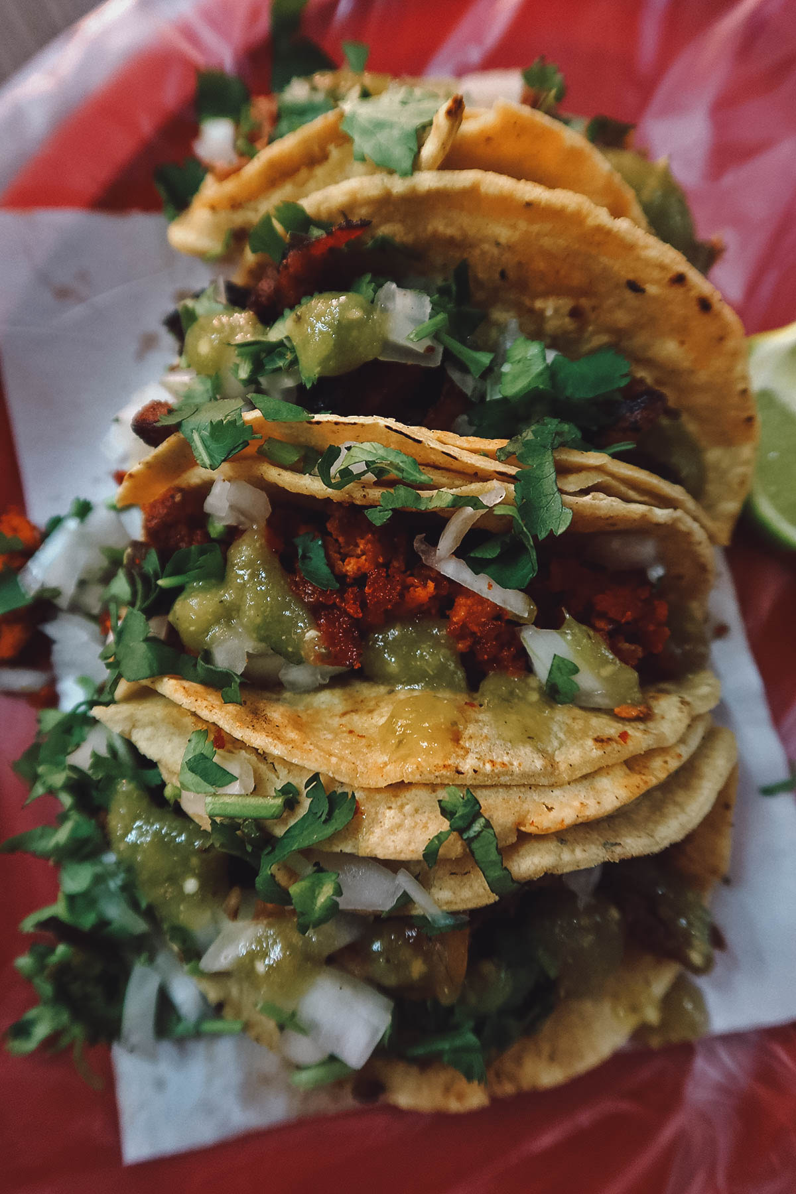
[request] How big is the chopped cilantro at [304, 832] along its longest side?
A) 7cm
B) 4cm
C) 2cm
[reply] C
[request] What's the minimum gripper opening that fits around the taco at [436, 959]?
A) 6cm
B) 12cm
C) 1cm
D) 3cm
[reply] A
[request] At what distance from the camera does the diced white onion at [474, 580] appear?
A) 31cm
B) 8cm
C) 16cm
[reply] C
